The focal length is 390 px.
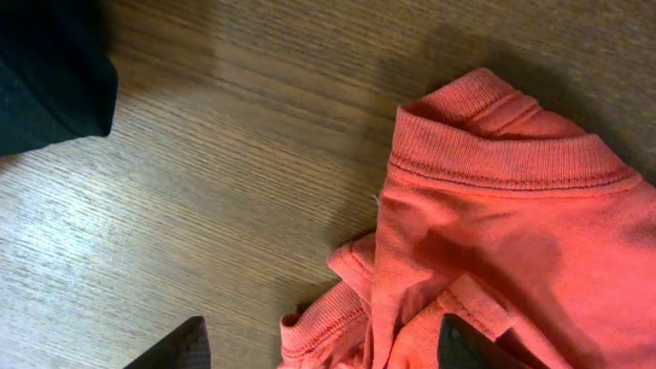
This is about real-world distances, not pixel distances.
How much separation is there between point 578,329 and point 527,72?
0.107 meters

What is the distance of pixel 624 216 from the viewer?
0.461ft

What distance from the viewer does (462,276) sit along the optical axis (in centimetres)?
15.2

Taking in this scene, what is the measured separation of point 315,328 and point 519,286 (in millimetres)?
91

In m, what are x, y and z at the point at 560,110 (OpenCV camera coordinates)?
(0.090, -0.029, 0.152)

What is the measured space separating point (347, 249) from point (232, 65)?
92 millimetres

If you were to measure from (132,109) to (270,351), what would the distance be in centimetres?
13.8

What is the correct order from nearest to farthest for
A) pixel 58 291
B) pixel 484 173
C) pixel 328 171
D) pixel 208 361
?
pixel 208 361 → pixel 484 173 → pixel 328 171 → pixel 58 291

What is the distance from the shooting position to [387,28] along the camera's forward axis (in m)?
0.150

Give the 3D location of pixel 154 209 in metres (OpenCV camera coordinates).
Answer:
(-0.083, 0.012, 0.186)

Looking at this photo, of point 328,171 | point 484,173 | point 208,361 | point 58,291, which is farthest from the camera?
point 58,291

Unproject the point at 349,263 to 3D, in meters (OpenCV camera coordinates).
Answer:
(0.009, 0.035, 0.173)

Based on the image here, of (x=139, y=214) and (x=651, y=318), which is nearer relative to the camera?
(x=651, y=318)

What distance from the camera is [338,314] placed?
17.9 centimetres

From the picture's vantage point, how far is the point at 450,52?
0.150 m

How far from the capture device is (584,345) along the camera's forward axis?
0.160 metres

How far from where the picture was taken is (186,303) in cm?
20.2

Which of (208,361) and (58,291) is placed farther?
(58,291)

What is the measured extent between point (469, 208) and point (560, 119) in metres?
0.044

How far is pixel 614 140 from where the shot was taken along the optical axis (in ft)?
0.502

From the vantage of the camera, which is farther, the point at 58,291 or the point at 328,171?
the point at 58,291

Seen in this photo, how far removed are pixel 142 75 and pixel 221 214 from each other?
0.068 meters

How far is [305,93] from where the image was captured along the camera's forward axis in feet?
0.529
